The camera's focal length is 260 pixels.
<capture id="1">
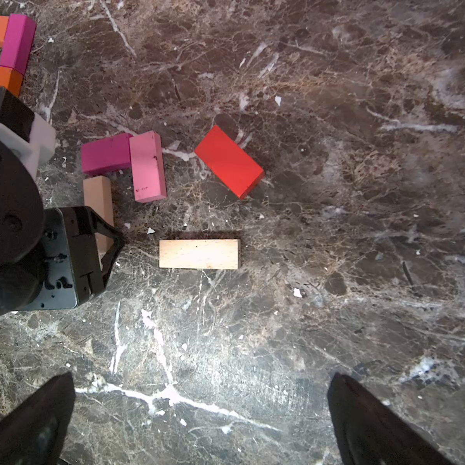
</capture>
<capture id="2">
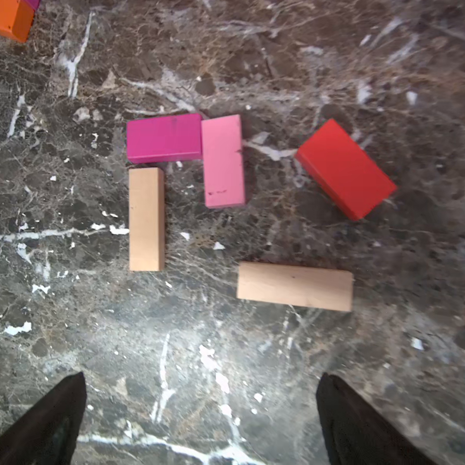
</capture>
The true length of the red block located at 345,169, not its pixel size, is 0.06 m.
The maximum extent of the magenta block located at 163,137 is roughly 0.06 m.
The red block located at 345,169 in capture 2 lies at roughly 0.17 m from the camera.
